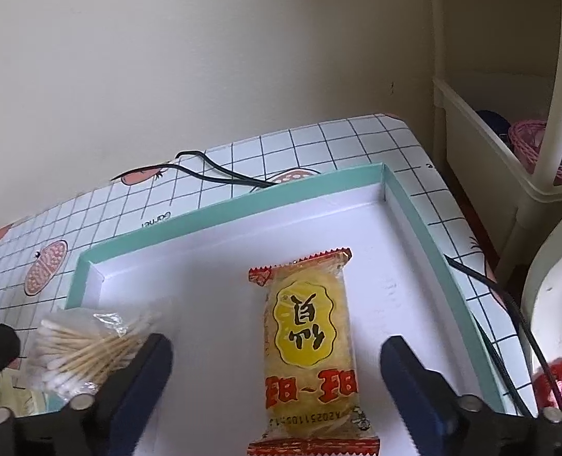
Q1. Camera-wise, the surface at column 284, row 82 or the surface at column 64, row 286, which is closer?
A1. the surface at column 64, row 286

Q2. So how far away from us is the surface at column 219, row 36 in this picture? Give it in inches.
A2. 11.6 inches

Q3. what depth is the surface at column 234, row 288 at
Give it in inches.
A3. 7.4 inches

Q4. What's the depth to the surface at column 442, row 34? Give it in inches.
A4. 10.6 inches

Q5. So how far away from us is the surface at column 308, row 236 in this picture? Give it in inches.
A5. 8.0 inches

